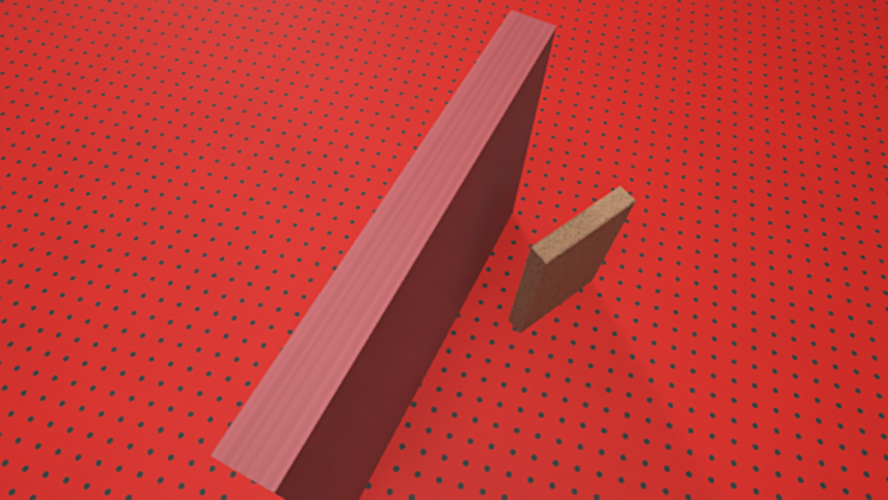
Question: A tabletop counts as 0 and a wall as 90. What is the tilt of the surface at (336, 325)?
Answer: 0 deg

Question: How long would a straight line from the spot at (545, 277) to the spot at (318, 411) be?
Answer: 14.1 cm

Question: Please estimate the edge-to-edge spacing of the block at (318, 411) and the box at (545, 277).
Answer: 2.7 cm

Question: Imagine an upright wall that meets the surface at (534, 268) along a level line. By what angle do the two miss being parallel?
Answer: 0 deg

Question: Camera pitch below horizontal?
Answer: 61 deg

